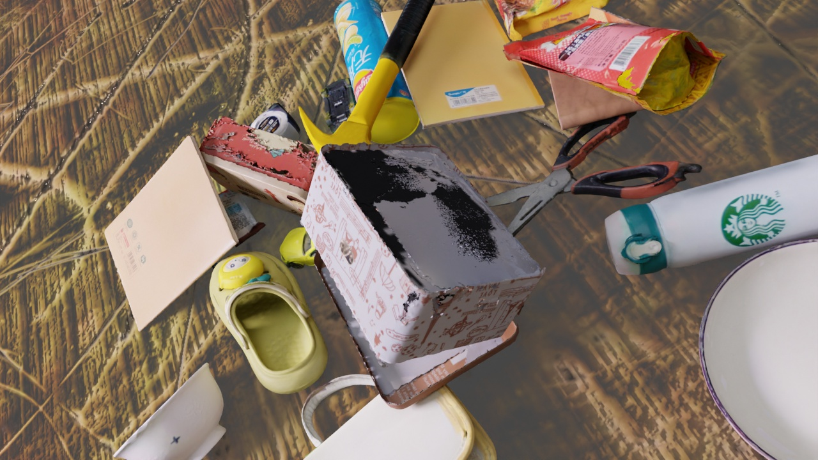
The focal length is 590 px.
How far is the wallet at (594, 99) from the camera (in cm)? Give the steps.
Endpoints: (555, 107), (642, 107)
Physical size ≈ 9.3 cm
Size in the image = 642 - 555 = 87 px
Depth = focal length × physical size / size in the image = 590 × 9.3 / 87 = 63.1 cm
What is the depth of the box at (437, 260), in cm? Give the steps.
Endpoints: (329, 145), (468, 370)
Physical size ≈ 23.0 cm
Size in the image = √((468 - 329)² + (370 - 145)²) = 264 px
Depth = focal length × physical size / size in the image = 590 × 23.0 / 264 = 51.4 cm
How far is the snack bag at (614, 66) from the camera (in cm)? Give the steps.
Endpoints: (516, 41), (692, 105)
Physical size ≈ 19.2 cm
Size in the image = √((692 - 516)² + (105 - 41)²) = 187 px
Depth = focal length × physical size / size in the image = 590 × 19.2 / 187 = 60.6 cm
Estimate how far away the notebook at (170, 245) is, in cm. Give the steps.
Endpoints: (192, 137), (138, 330)
Physical size ≈ 23.8 cm
Size in the image = √((192 - 138)² + (330 - 137)²) = 200 px
Depth = focal length × physical size / size in the image = 590 × 23.8 / 200 = 70.2 cm
